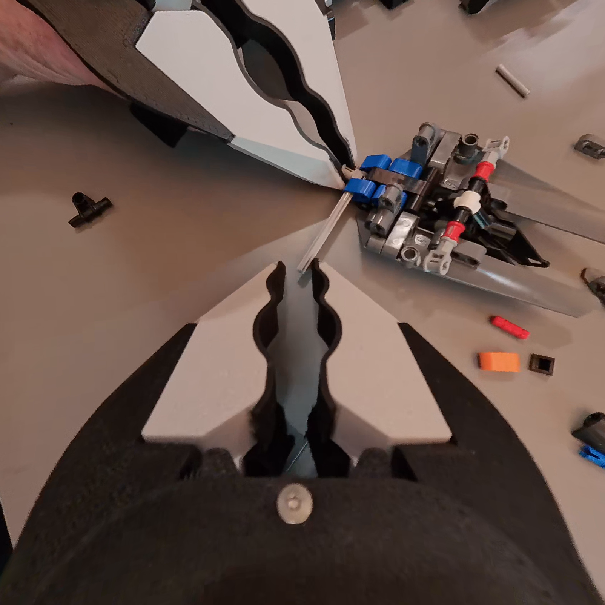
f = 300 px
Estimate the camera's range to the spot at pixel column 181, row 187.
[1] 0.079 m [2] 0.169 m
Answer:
[2]
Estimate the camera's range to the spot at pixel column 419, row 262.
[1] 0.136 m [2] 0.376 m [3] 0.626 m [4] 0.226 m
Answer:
[1]
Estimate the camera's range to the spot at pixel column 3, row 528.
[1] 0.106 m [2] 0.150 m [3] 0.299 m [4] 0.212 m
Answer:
[2]
